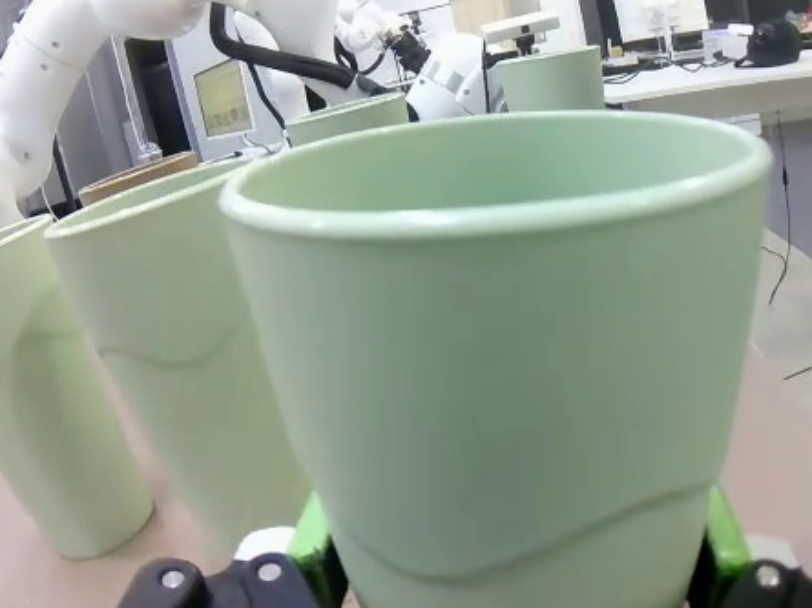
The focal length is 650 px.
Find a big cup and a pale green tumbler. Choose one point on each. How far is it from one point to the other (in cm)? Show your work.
Big cup: pixel (145, 258), depth ≈ 18.2 cm
Pale green tumbler: pixel (502, 304), depth ≈ 6.1 cm
Offset across the image ≈ 10.4 cm
Depth offset = 18.2 - 6.1 = 12.1 cm
Distance = √(offset across the image² + depth offset²) = √(10.4² + 12.1²) = 16.0 cm
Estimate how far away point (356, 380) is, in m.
0.068
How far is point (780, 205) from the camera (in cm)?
320.1
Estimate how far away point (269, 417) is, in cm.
21.7
